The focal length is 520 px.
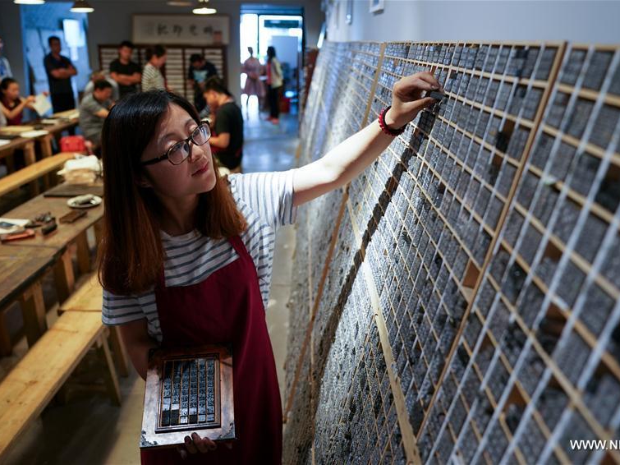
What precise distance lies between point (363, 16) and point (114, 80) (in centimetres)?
553

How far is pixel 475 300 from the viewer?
29.4 inches

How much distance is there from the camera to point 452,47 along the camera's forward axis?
110 centimetres

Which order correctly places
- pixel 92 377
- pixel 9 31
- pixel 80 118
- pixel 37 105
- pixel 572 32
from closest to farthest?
pixel 572 32
pixel 92 377
pixel 80 118
pixel 37 105
pixel 9 31

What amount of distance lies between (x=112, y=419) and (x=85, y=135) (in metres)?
4.43

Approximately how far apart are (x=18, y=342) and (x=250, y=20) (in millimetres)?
12848

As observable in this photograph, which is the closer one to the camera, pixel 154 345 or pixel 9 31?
pixel 154 345

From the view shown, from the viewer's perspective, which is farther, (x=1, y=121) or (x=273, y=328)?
(x=1, y=121)

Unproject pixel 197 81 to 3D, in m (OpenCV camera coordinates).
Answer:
(-2.37, -3.18, 10.95)

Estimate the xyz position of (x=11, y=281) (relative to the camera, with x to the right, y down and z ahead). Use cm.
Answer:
(-162, 27, 286)

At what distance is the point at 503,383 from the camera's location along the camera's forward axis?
64cm

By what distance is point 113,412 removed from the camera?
3.24 meters

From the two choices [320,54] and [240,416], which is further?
[320,54]

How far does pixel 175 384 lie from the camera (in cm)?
152

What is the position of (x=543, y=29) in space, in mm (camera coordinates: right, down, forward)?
(583, -506, 1269)

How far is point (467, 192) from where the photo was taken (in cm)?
85

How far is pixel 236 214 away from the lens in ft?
5.35

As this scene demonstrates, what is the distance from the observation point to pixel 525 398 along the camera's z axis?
0.58m

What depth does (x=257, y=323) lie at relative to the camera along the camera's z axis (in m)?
1.70

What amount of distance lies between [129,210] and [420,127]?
2.80 ft

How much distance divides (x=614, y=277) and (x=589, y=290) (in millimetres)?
35

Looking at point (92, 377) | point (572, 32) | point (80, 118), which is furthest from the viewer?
point (80, 118)

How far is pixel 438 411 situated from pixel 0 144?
6.98 metres
